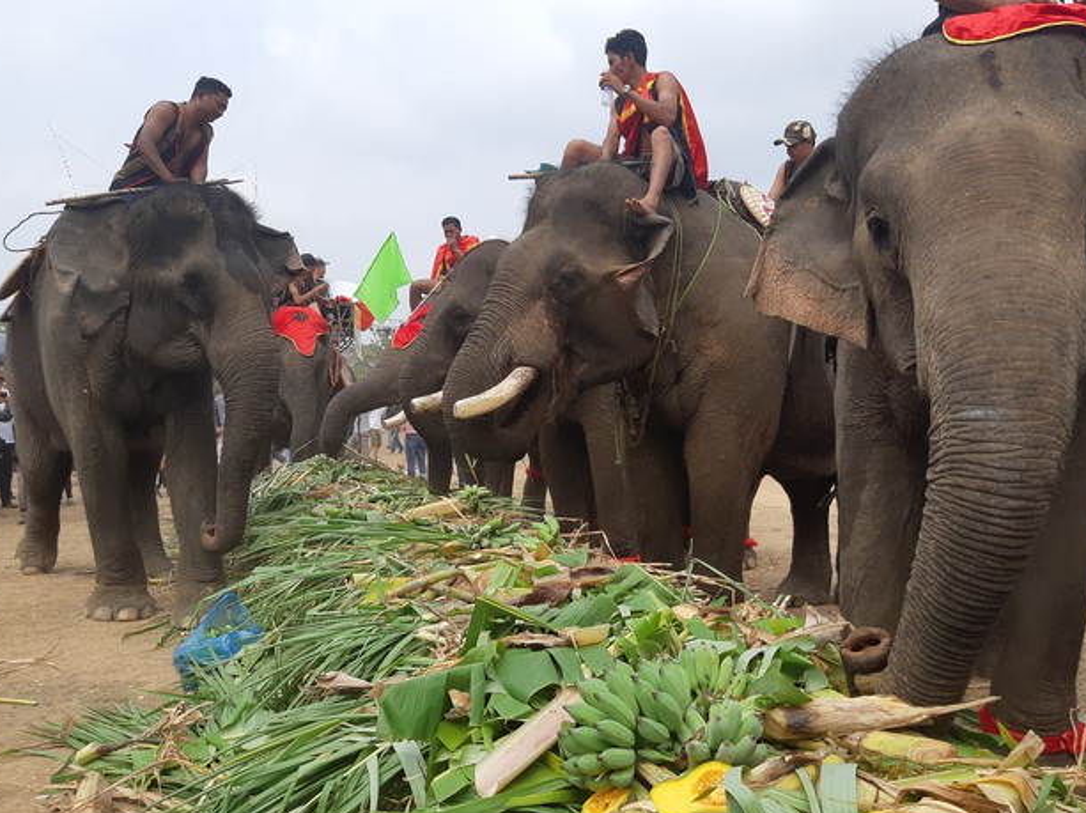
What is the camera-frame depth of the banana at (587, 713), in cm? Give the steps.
Edges: (567, 705), (598, 722)
Real size parallel to the image plane: about 7.0 cm
Size in the image = sqrt((598 - 567)^2 + (722 - 705)^2) = 35 px
Focal length: about 1140 px
Distance = focal length * real size / size in the image = 1140 * 7.0 / 35 = 228.0 cm
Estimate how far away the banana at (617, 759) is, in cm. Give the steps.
Edges: (597, 758), (636, 758)
Real size parallel to the image plane: about 7.3 cm
Size in the image = 636 - 597 = 39 px
Distance = focal length * real size / size in the image = 1140 * 7.3 / 39 = 213.4 cm
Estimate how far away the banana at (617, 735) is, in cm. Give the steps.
Edges: (595, 723), (635, 743)
Real size parallel to the image plane: about 8.6 cm
Size in the image = sqrt((635 - 595)^2 + (743 - 723)^2) = 45 px
Distance = focal length * real size / size in the image = 1140 * 8.6 / 45 = 217.9 cm
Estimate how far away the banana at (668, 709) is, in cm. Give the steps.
Edges: (662, 691), (675, 733)
Real size parallel to the image plane: about 8.6 cm
Size in the image = sqrt((675 - 662)^2 + (733 - 691)^2) = 44 px
Distance = focal length * real size / size in the image = 1140 * 8.6 / 44 = 222.8 cm
